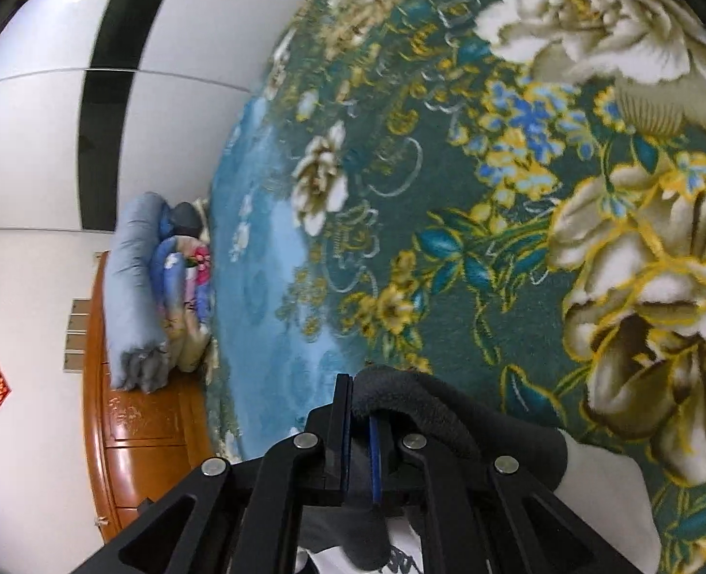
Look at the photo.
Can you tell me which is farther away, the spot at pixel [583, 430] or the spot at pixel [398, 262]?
the spot at pixel [398, 262]
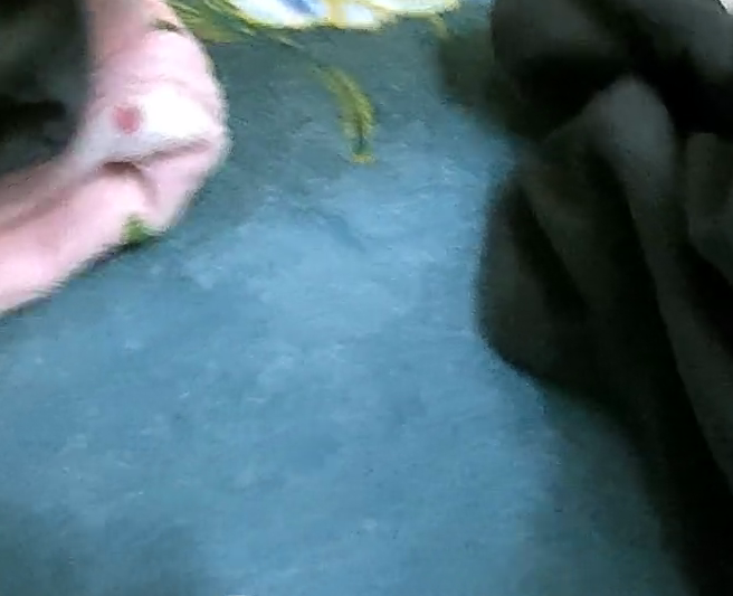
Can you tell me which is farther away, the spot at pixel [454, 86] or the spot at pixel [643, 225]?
the spot at pixel [454, 86]
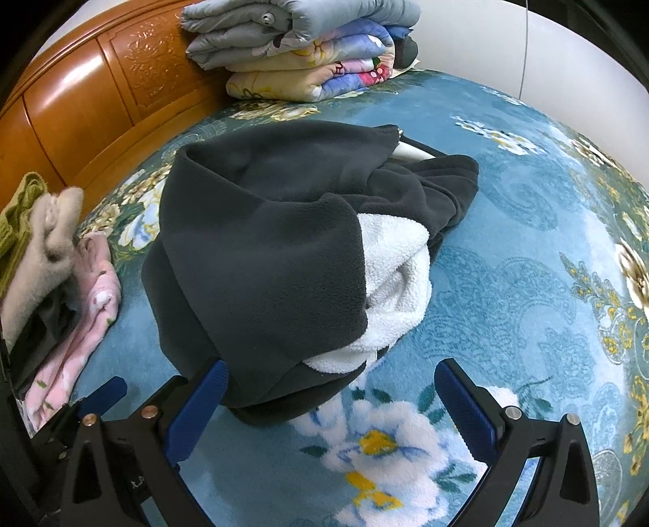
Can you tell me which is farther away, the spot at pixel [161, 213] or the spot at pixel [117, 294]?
the spot at pixel [117, 294]
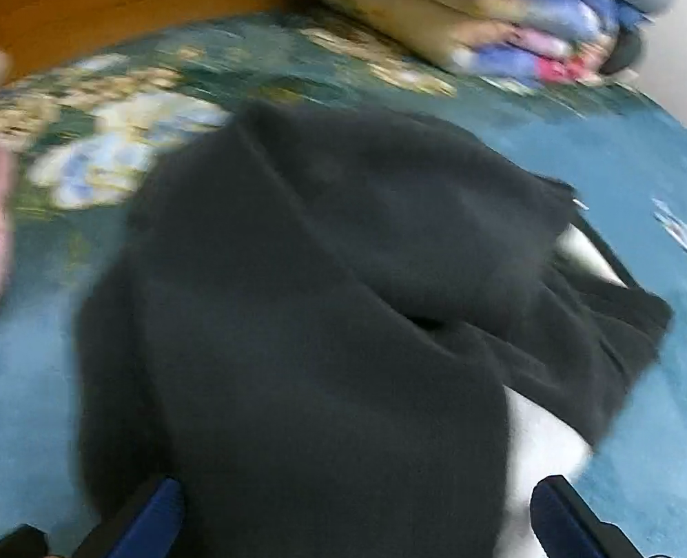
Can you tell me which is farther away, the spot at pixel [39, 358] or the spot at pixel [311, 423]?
the spot at pixel [39, 358]
